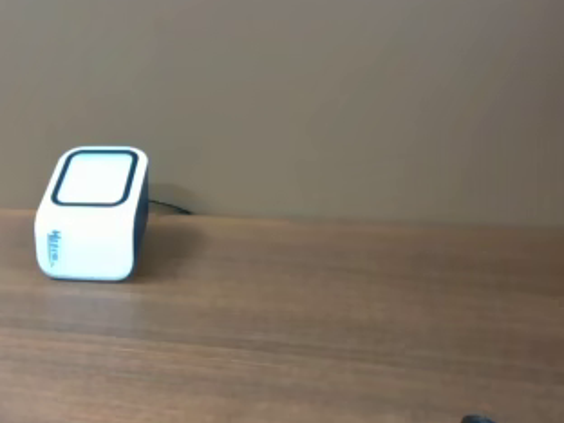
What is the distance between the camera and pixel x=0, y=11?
55.6 cm
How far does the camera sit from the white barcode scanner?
48.9 cm
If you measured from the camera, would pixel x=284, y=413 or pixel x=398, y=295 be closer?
pixel x=284, y=413
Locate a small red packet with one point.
not in this picture
